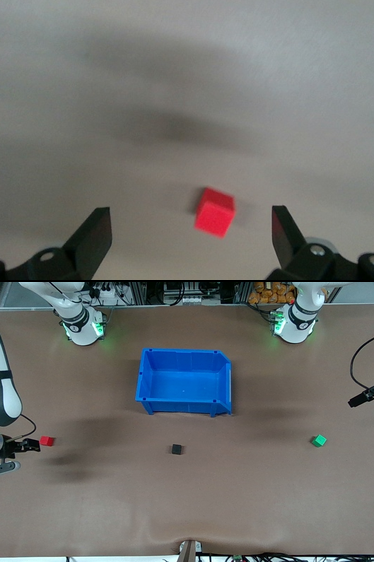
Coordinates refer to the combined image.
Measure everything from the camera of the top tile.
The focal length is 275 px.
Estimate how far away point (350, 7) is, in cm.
26.4
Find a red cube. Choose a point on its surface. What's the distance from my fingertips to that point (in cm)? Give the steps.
Where the fingertips would meet: pixel (191, 211), depth ≈ 16.4 cm
Red cube: pixel (215, 211), depth ≈ 28.8 cm
Ahead = object depth - fingertip depth = 28.8 - 16.4 = 12.4 cm
Right of the fingertips ≈ 1.7 cm
Down from the fingertips ≈ 4.6 cm
Total distance = √(ahead² + right² + down²) = √(12.4² + 1.7² + 4.6²) = 13.3 cm
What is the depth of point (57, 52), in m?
0.28
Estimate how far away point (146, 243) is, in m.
0.33
